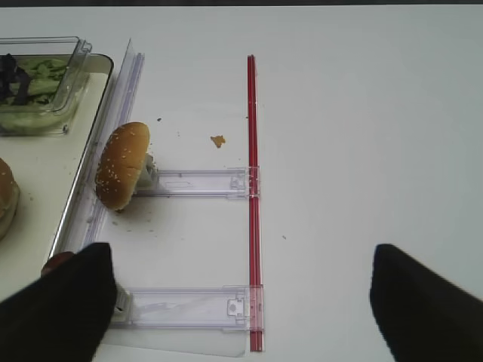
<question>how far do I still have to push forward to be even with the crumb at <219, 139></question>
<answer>329 mm from the fingertips.</answer>
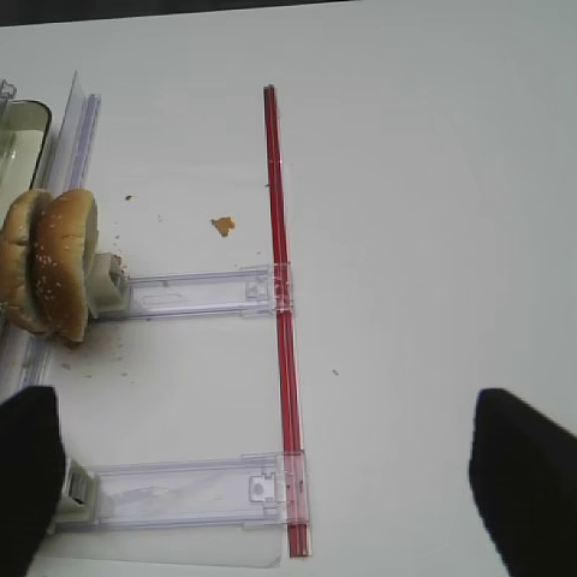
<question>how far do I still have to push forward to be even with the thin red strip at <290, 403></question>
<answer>203 mm from the fingertips.</answer>
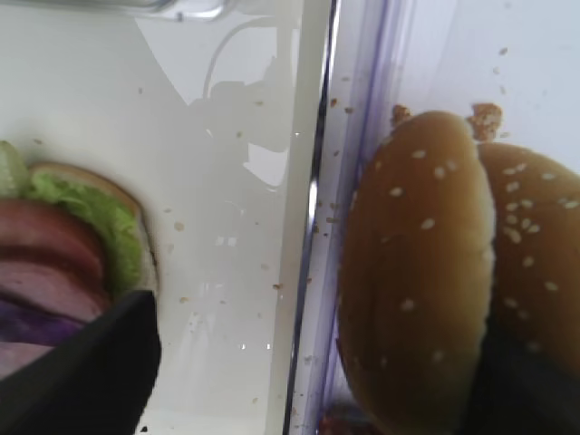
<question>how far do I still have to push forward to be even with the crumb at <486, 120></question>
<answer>64 mm from the fingertips.</answer>
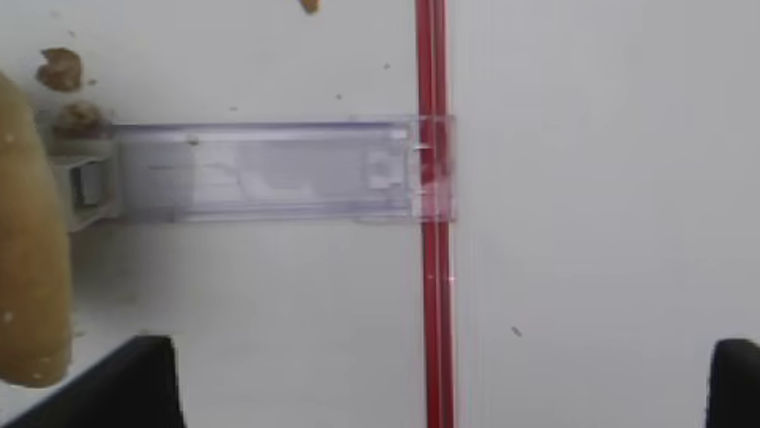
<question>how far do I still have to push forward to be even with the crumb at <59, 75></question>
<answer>154 mm from the fingertips.</answer>
